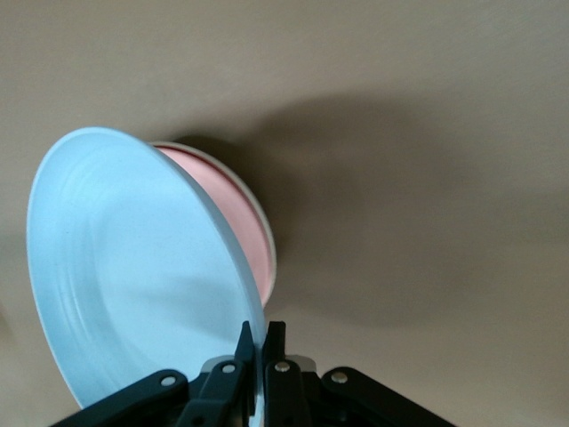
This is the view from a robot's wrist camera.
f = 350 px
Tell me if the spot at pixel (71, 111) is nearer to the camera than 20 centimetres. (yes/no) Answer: no
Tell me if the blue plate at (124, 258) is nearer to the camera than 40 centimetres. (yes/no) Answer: yes
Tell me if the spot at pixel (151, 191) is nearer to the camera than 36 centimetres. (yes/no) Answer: yes
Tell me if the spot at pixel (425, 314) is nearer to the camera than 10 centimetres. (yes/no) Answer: no
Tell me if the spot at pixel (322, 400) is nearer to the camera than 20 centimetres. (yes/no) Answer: yes
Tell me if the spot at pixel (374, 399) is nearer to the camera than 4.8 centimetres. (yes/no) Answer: no
